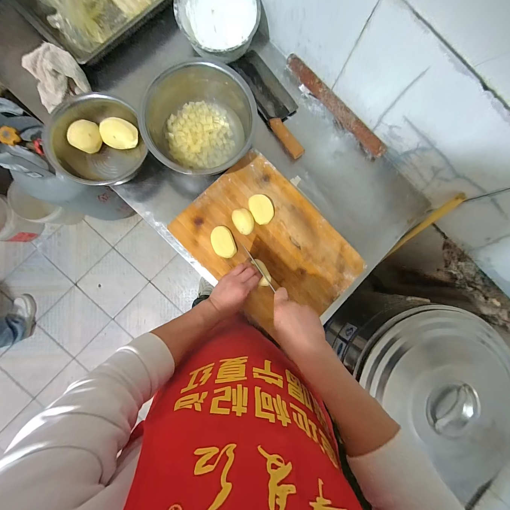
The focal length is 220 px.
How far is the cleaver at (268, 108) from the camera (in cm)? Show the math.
Edge pixels: (240, 58), (304, 151)
Real size: about 30.4 cm
Apparent size = sqrt((304 - 240)^2 + (151 - 58)^2) = 113 px
Distance = focal length * real size / apparent size = 220 * 30.4 / 113 = 59.2 cm
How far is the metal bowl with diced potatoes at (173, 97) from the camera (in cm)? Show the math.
Edge pixels: (138, 114), (255, 114)
Real size: about 28.8 cm
Apparent size = 255 - 138 = 117 px
Distance = focal length * real size / apparent size = 220 * 28.8 / 117 = 54.2 cm
